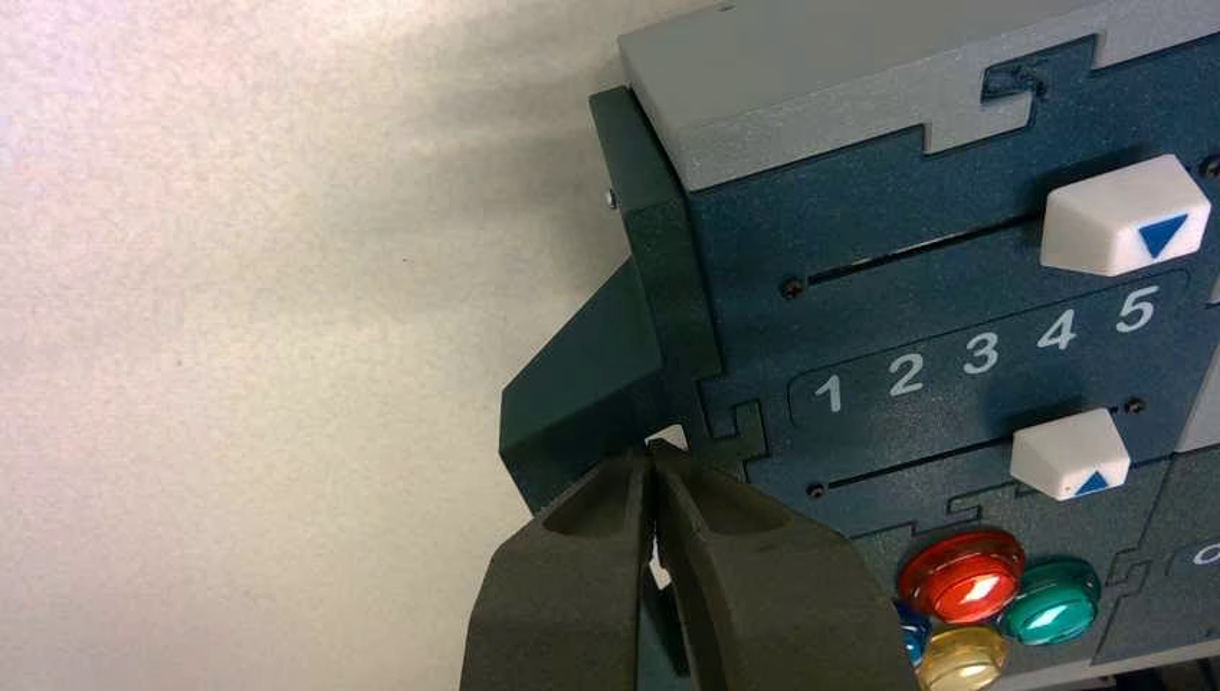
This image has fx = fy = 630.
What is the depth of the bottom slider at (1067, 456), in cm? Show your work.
Real span: about 1.5 cm
Opposite edges: (1058, 420), (1078, 496)
Span in pixels = sqrt((1078 - 1058)^2 + (496 - 420)^2) = 79 px
Depth = focal length * real span / span in pixels = 630 * 1.5 / 79 = 12.0 cm
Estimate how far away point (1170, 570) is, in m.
0.17
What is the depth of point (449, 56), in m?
0.15
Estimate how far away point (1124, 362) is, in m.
0.12
